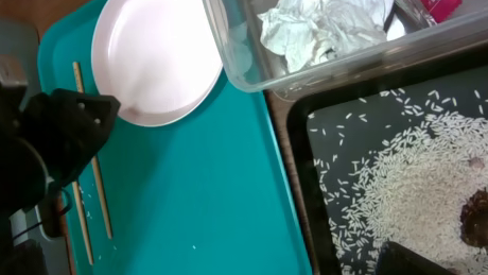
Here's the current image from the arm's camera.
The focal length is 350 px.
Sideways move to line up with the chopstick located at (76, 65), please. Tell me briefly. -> Around 7.2 inches left.
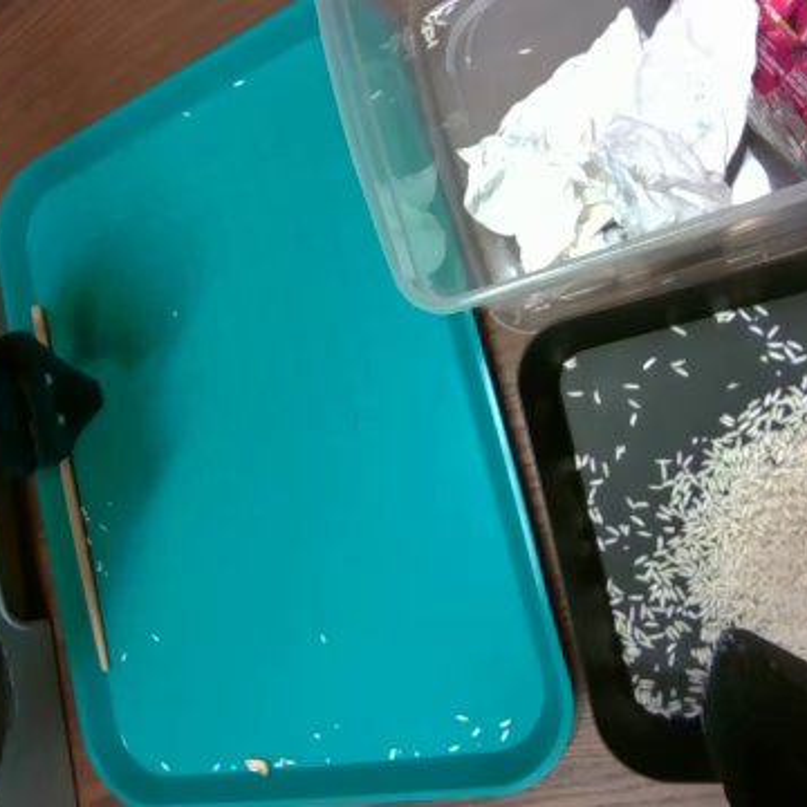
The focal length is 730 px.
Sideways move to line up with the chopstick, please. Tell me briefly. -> Around 6.3 inches left.
